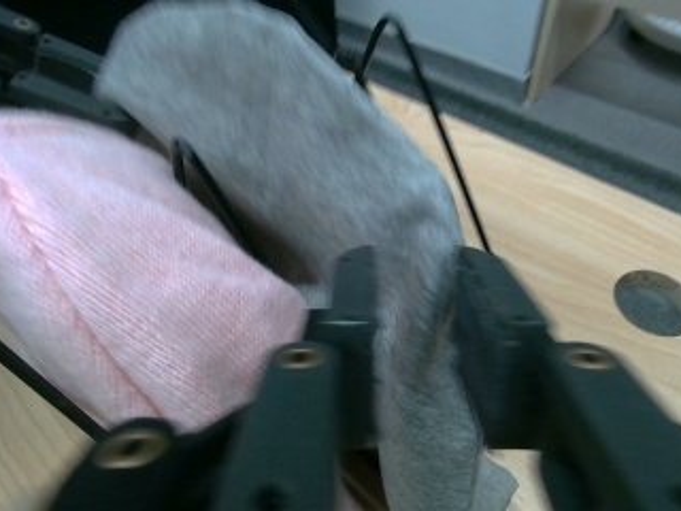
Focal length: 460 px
Quick one: how much further out is the spot at (582, 56) than the spot at (473, 194), in inches? 45.0 inches
Work out whether the spot at (350, 271) or the spot at (575, 137) is the more distant one. the spot at (575, 137)
I'm wondering how far the spot at (582, 56) is from the spot at (665, 182). (Unit: inches) 24.4 inches
